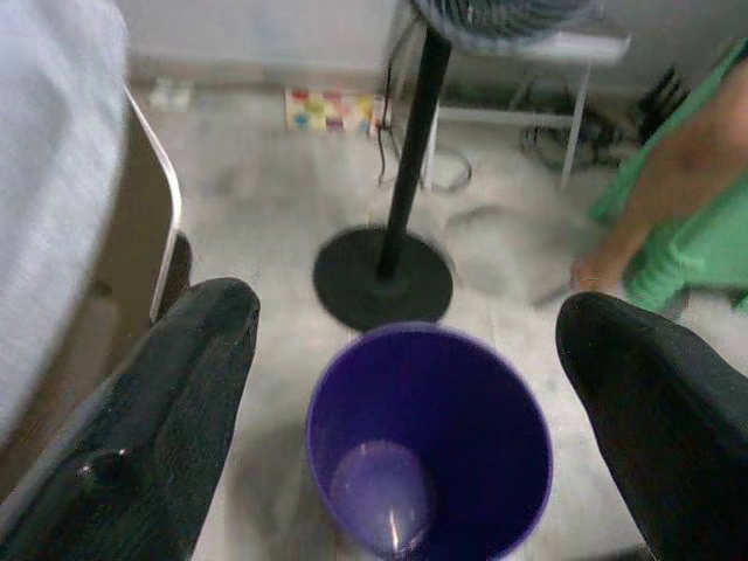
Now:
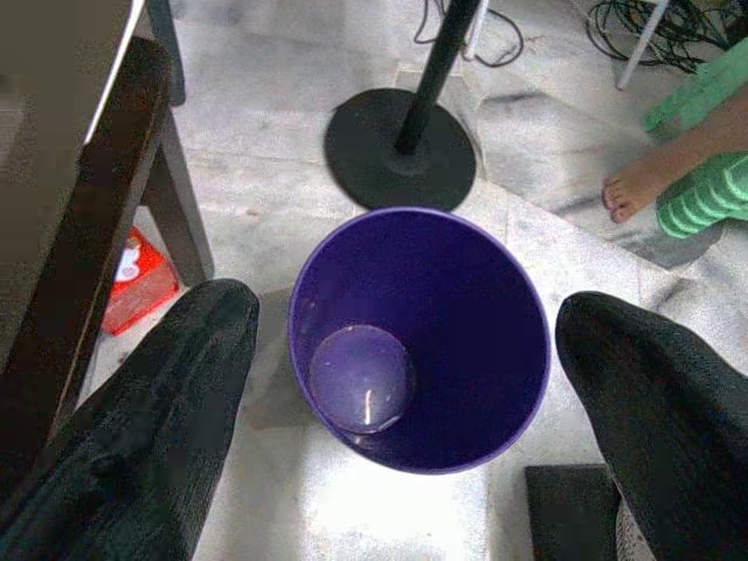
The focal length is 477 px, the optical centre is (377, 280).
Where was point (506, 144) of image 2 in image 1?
[475, 253]
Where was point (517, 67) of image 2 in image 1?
[469, 187]
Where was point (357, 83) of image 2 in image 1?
[334, 224]
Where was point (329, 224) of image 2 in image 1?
[327, 352]
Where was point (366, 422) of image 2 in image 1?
[394, 542]
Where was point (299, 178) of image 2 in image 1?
[295, 314]
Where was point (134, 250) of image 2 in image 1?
hidden
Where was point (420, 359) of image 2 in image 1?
[435, 467]
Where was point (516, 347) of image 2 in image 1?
[519, 435]
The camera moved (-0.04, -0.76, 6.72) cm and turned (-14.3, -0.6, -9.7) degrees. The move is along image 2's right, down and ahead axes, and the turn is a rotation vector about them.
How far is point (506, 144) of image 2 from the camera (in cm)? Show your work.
Same point in image 1: (475, 253)
Lens distortion: small
Corrected for the turn = (475, 253) rotated by (14.3, 0.6, 9.7) degrees = (498, 148)
Shift in x = 498 - 506 = -8 px, too small to triangulate
Estimated depth: about 96.7 cm
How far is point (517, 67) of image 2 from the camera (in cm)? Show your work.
Same point in image 1: (469, 187)
Lens distortion: small
Corrected for the turn = (469, 187) rotated by (14.3, 0.6, 9.7) degrees = (508, 74)
Shift in x = 508 - 517 = -9 px, too small to triangulate
Estimated depth: about 104.8 cm
